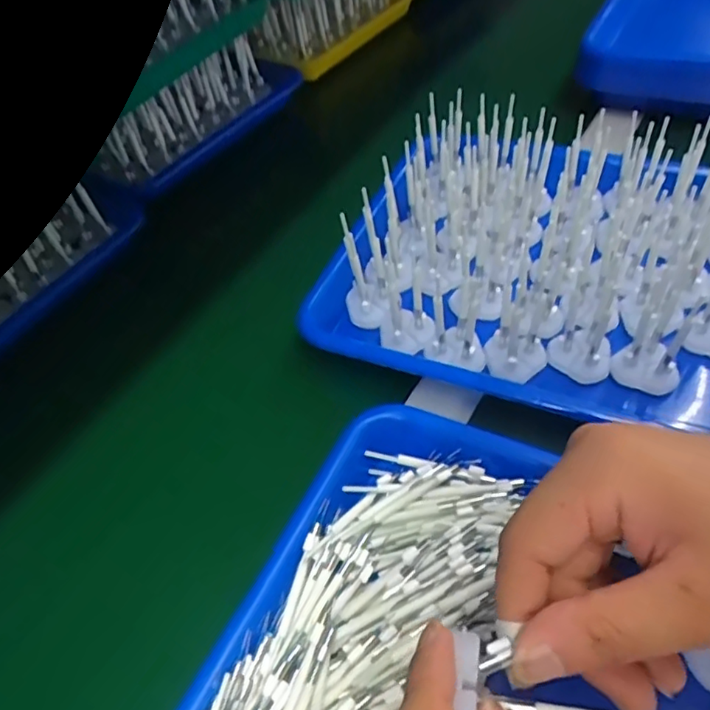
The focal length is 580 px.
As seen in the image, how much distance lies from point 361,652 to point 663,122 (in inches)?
14.72

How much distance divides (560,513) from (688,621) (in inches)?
1.86

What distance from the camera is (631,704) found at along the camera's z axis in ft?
0.626

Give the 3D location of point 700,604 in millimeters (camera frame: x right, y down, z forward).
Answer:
(107, 77, 174)

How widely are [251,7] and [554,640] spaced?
0.591m

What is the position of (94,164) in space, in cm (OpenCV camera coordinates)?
(-23.5, -17.1, 53.6)

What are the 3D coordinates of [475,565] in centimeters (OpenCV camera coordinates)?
(5.7, 10.0, 27.0)

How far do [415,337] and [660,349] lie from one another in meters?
0.149

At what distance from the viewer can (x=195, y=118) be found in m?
0.564

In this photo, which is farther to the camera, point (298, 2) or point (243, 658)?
point (298, 2)

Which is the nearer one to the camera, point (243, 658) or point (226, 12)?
point (243, 658)

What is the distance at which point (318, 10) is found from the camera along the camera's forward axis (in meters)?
0.639

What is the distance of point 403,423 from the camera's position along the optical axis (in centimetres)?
31.9

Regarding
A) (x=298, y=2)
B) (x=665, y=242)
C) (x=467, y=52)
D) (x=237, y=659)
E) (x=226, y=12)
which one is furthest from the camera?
(x=467, y=52)

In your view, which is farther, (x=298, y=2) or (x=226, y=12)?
(x=298, y=2)

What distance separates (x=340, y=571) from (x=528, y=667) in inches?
4.49

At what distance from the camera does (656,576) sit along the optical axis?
0.179 m

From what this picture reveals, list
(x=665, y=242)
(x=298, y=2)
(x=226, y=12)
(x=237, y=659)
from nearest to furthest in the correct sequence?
(x=237, y=659) → (x=665, y=242) → (x=226, y=12) → (x=298, y=2)

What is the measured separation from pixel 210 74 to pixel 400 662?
1.742ft

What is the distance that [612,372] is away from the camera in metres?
0.344

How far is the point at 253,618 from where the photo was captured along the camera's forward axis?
0.857 ft

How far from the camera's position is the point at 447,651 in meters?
0.179

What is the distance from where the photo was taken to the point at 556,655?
0.599ft
